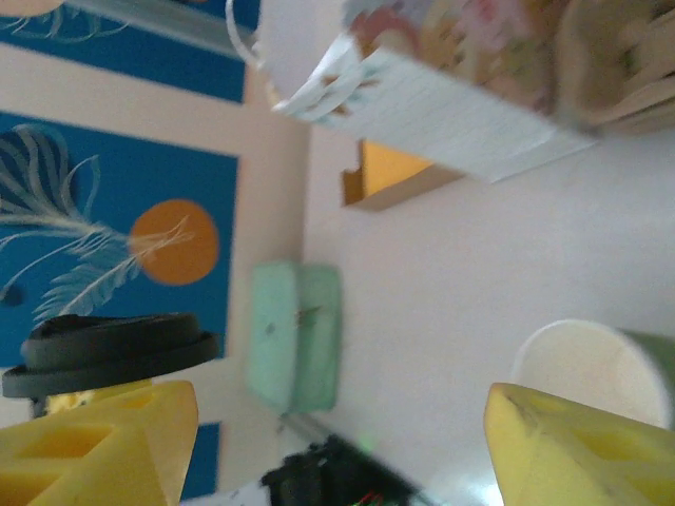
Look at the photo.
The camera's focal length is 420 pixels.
1. Is the black round lid to the right of the parallel jaws?
no
2. Is the cup located at a straight-line distance of at most 20 cm from the gripper's fingertips?
no
3. Compared with the black round lid, is the cup farther from the camera or closer to it?
farther
